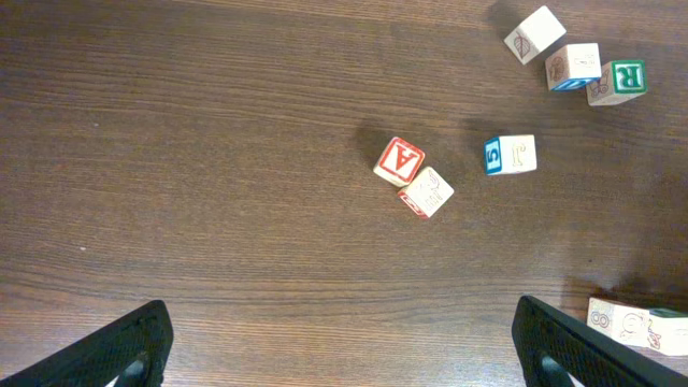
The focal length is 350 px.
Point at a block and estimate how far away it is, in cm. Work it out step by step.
Position in the image: (541, 28)
Edges: (523, 21), (545, 48)
Size in pixels = sqrt((545 - 523)**2 + (48 - 21)**2) = 35 px
Real size ~ 3.0 cm
Depth = focal length * real size / size in pixels = 350 * 3.0 / 35 = 30.0 cm
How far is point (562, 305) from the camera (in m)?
0.32
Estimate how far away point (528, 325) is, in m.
0.09
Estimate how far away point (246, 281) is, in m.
0.30
